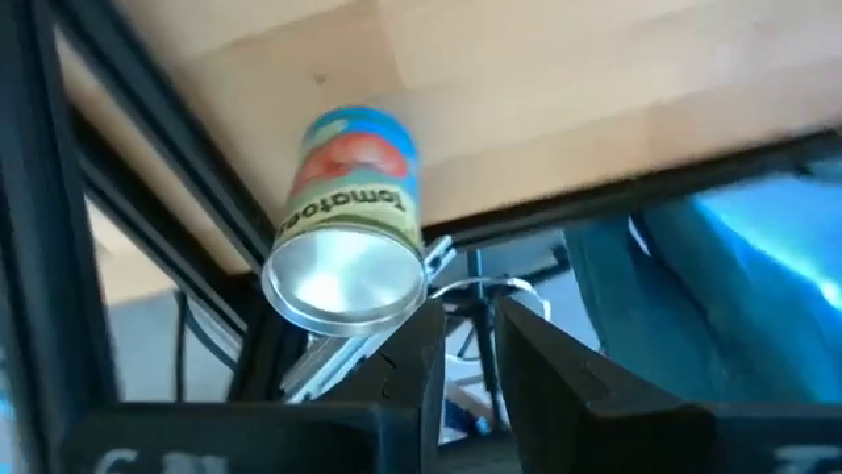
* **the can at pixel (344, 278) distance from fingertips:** 86 mm.
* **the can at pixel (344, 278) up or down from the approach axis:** Down.
